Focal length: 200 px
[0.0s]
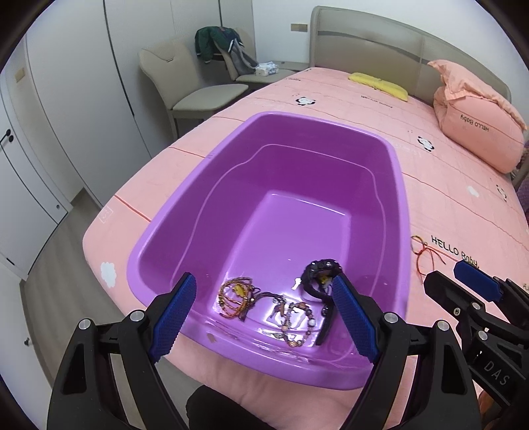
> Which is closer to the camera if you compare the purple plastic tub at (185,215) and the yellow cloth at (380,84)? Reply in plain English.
Of the purple plastic tub at (185,215) and the yellow cloth at (380,84), the camera is closer to the purple plastic tub.
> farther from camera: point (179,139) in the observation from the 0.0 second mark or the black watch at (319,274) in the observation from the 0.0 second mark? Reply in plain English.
Ranking point (179,139) in the observation from the 0.0 second mark and the black watch at (319,274) in the observation from the 0.0 second mark by depth, the farther comes out as point (179,139) in the observation from the 0.0 second mark.
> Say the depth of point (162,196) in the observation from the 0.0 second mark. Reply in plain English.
Seen from the camera, point (162,196) in the observation from the 0.0 second mark lies at a depth of 18.7 inches.
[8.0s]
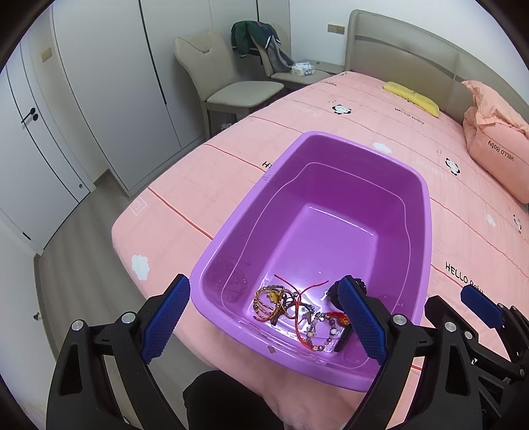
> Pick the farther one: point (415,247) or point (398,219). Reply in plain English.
Of the pair point (415,247) and point (398,219), the one farther out is point (398,219).
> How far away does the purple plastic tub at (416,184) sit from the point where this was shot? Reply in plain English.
In this image, the depth of the purple plastic tub at (416,184) is roughly 11.1 inches.
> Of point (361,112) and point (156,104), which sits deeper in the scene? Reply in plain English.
Between point (361,112) and point (156,104), the one lying at greater depth is point (156,104).
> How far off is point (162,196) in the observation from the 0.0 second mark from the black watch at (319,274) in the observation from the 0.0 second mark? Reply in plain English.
distance from the black watch at (319,274) in the observation from the 0.0 second mark to point (162,196) in the observation from the 0.0 second mark is roughly 16.4 inches
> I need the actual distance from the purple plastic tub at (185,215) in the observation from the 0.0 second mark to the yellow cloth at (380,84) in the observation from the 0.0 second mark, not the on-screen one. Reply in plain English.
The segment joining the purple plastic tub at (185,215) in the observation from the 0.0 second mark and the yellow cloth at (380,84) in the observation from the 0.0 second mark has a length of 62.5 inches.
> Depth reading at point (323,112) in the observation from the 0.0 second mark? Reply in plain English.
Point (323,112) in the observation from the 0.0 second mark sits 29.3 inches from the camera.
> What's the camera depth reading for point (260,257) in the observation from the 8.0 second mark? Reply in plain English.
The camera is separated from point (260,257) in the observation from the 8.0 second mark by 13.7 inches.
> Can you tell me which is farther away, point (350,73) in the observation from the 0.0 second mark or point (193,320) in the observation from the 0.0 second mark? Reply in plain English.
Looking at point (350,73) in the observation from the 0.0 second mark and point (193,320) in the observation from the 0.0 second mark, the one further back is point (350,73) in the observation from the 0.0 second mark.
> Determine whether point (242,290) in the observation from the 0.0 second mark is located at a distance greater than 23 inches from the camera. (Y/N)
N
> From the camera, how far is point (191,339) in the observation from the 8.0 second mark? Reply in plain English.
Measured from the camera, point (191,339) in the observation from the 8.0 second mark is 12.8 inches away.
